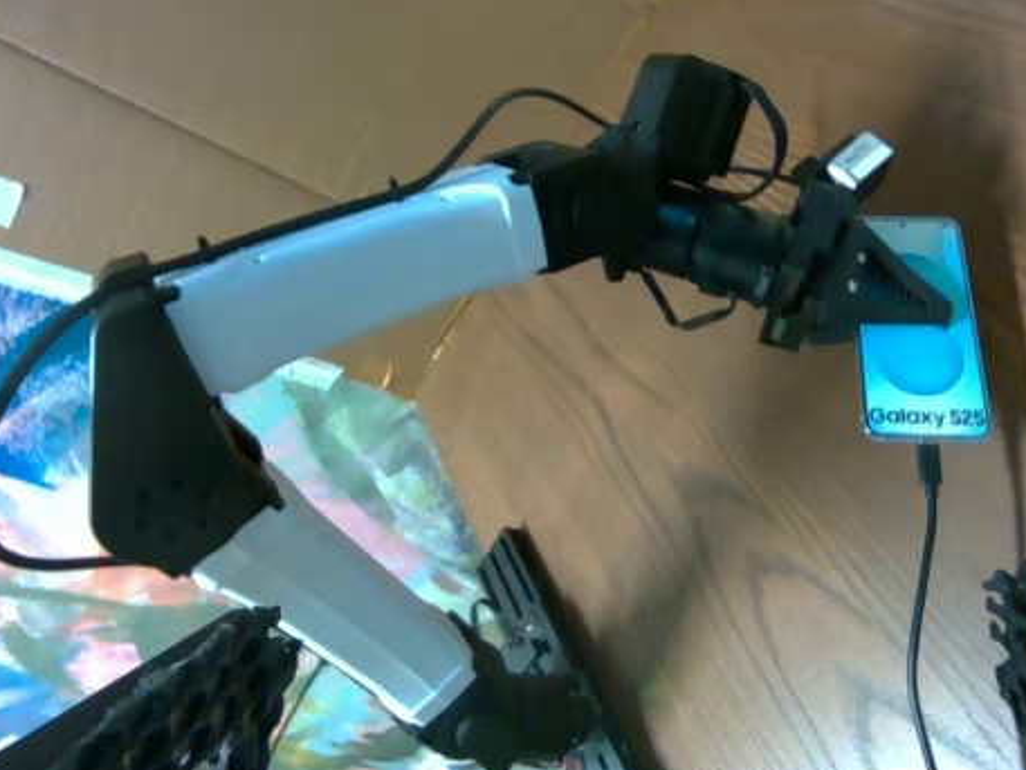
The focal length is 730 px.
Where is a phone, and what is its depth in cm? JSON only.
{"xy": [921, 360], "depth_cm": 41.6}
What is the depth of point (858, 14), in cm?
62.7
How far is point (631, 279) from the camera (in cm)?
73.8
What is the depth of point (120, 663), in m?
1.06
